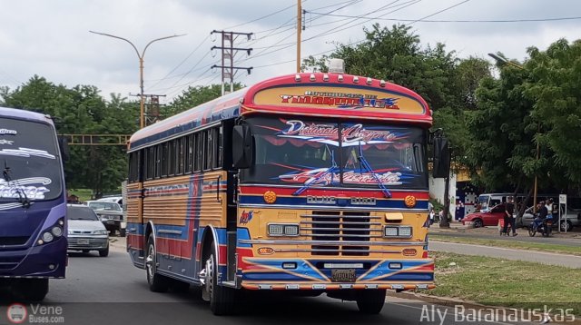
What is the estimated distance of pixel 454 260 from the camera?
19938 mm

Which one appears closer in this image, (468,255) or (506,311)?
(506,311)

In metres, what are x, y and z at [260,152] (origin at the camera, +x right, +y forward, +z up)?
(-0.39, 11.29, 0.13)

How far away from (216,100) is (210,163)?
1103 mm

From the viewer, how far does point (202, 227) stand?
12977 mm

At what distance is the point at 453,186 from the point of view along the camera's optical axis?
67.4 meters

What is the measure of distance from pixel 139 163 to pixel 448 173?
8.21 meters

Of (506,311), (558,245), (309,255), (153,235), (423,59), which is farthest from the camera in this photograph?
(423,59)

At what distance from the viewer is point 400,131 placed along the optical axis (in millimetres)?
11961

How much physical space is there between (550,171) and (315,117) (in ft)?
119

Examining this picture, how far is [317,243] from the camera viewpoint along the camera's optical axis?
36.8 feet

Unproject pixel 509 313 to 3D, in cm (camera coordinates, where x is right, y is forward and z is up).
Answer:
(341, 1330, -235)

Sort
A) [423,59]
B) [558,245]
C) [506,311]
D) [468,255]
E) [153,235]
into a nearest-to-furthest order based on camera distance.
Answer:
[506,311], [153,235], [468,255], [558,245], [423,59]

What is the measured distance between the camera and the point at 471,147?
159 ft

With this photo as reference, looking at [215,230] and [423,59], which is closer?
[215,230]

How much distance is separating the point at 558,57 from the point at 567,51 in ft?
1.69

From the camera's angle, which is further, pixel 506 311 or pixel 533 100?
pixel 533 100

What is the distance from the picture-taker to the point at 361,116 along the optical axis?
462 inches

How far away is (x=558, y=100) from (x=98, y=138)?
36130 mm

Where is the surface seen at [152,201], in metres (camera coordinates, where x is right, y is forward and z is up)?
(-2.73, 16.91, -0.76)

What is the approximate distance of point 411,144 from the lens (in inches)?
472

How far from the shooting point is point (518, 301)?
1399cm

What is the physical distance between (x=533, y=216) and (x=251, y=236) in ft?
126
